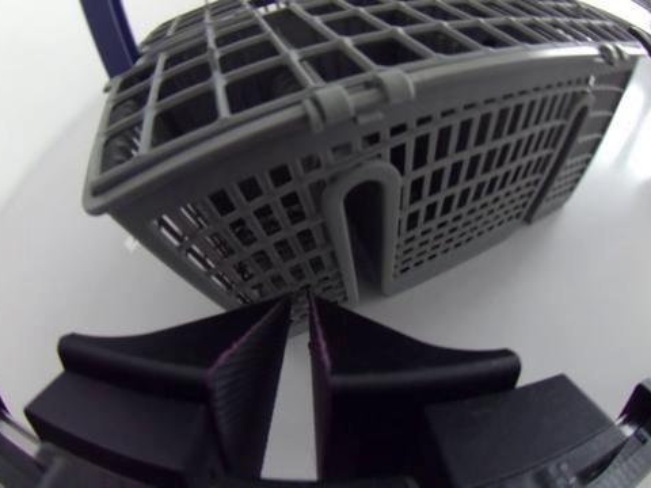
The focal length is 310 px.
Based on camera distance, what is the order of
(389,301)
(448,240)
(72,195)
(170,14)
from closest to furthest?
(448,240), (389,301), (72,195), (170,14)

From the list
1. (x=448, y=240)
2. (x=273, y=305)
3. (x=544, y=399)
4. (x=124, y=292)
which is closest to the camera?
(x=544, y=399)

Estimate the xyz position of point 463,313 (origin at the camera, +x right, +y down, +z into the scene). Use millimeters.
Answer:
(69, 36, 142)

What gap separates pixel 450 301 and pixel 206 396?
0.134 metres

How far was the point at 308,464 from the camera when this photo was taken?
0.380 ft

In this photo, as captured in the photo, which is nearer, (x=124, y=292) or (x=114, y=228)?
(x=124, y=292)

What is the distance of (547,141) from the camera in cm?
10.3

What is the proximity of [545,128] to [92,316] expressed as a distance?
285 mm

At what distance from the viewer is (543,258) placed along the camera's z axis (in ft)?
0.482

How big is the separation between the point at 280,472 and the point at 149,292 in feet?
0.441

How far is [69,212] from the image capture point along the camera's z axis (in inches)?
9.36

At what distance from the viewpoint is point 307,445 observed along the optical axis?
12.1cm

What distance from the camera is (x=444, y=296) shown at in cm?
14.8

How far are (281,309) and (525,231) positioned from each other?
0.151 m

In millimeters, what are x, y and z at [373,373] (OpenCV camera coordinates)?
(7, 18, 41)

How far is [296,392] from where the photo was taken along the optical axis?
5.32 inches

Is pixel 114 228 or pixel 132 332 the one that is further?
pixel 114 228

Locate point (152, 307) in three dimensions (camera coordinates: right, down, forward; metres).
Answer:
(-0.108, 0.042, 0.170)

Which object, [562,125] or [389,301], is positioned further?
[389,301]

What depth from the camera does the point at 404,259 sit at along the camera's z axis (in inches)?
5.09

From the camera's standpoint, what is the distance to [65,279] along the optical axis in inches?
7.58

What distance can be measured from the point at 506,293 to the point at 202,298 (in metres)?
0.169

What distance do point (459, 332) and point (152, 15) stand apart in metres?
0.653
